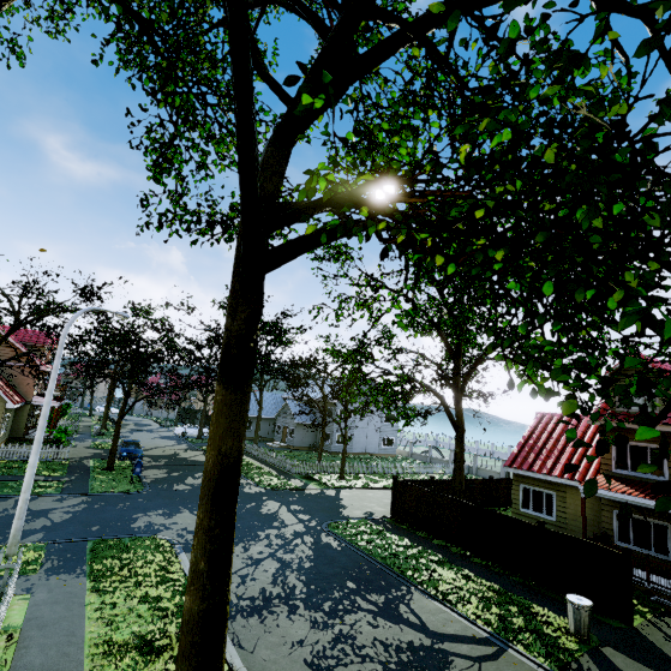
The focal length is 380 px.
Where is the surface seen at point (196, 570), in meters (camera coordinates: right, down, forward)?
(-2.12, 3.57, 5.86)

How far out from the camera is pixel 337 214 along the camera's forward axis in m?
9.13

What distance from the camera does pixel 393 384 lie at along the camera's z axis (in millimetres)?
20732

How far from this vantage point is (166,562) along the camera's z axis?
13.2 metres

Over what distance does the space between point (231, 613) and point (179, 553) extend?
4504mm

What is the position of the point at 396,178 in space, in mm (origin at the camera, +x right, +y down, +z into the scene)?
(1046, -2690, 6549)

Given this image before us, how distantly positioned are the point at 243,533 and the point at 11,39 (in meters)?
23.3

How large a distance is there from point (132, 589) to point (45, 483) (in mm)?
14035

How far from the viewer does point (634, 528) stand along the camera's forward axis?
53.1ft

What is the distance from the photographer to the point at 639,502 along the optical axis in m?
14.6

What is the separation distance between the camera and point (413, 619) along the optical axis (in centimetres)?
1124

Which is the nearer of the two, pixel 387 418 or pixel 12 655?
pixel 12 655

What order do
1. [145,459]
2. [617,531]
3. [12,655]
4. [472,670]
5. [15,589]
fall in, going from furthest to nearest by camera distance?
[145,459], [617,531], [15,589], [472,670], [12,655]

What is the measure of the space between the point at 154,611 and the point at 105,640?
1.59 metres

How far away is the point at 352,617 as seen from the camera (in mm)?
11005

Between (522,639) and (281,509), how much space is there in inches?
526

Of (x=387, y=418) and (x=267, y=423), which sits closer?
(x=387, y=418)

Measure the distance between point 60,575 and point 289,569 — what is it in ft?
23.1

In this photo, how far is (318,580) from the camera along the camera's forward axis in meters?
13.1

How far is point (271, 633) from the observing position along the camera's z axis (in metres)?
9.90

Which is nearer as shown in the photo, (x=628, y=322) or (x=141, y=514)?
(x=628, y=322)

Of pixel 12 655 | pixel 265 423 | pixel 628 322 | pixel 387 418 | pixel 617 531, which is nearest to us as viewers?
pixel 628 322

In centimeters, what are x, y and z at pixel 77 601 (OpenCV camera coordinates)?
(-684, 706, 1026)
